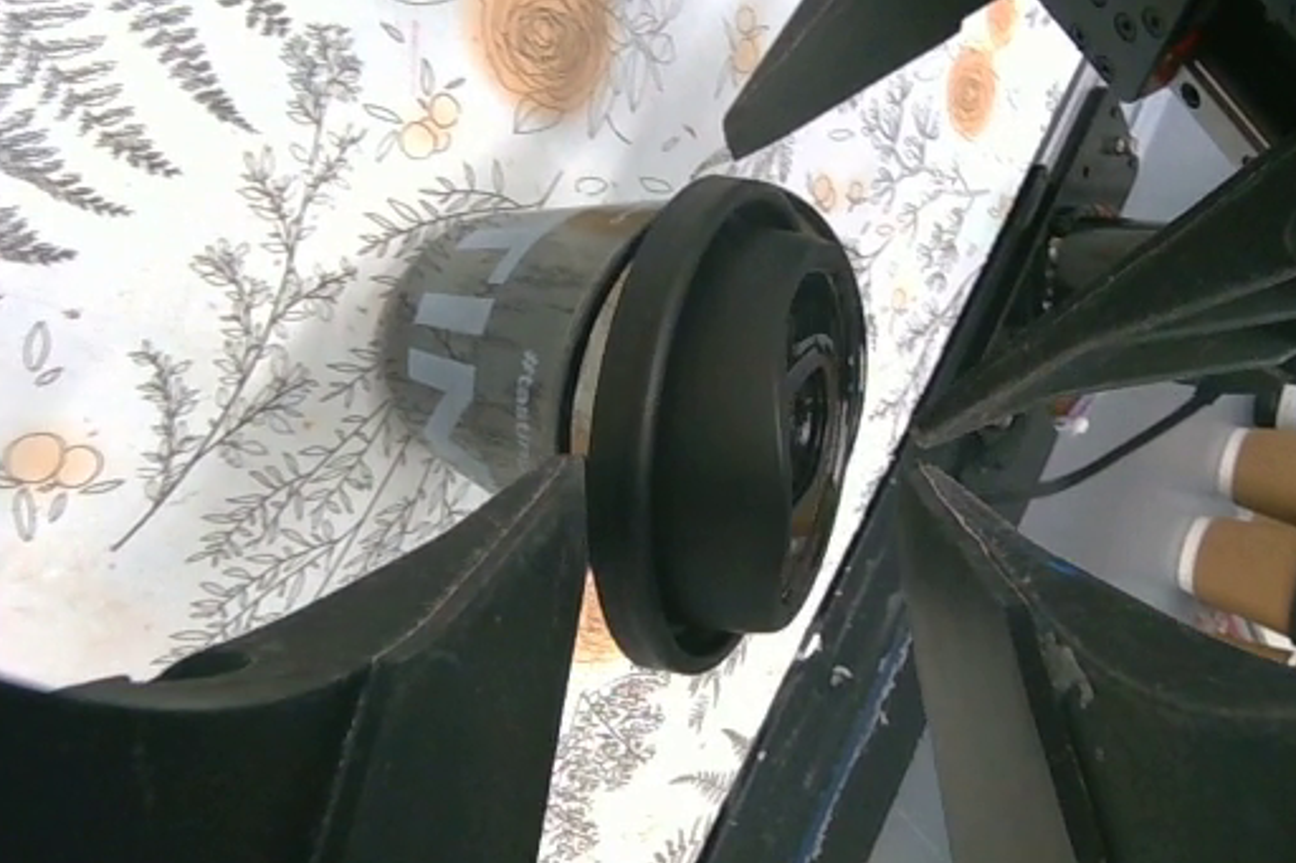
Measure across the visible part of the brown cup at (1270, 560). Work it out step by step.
True size ≈ 7.6 cm
Opposite edges: (1256, 622), (1279, 523)
Size in the image = √((1279 − 1256)² + (622 − 523)²) = 102 px
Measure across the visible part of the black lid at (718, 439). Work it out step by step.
True size ≈ 8.5 cm
Opposite edges: (664, 666), (778, 189)
Size in the image = √((778 − 664)² + (666 − 189)²) = 490 px
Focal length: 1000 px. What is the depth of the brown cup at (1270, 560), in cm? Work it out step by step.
Depth = focal length × true size / size in the image = 1000 × 7.6 / 102 = 74.5 cm
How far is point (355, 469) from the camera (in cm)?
24.3
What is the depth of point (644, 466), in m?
0.155
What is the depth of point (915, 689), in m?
0.470
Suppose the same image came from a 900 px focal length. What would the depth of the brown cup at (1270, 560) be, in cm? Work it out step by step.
Depth = focal length × true size / size in the image = 900 × 7.6 / 102 = 67.1 cm
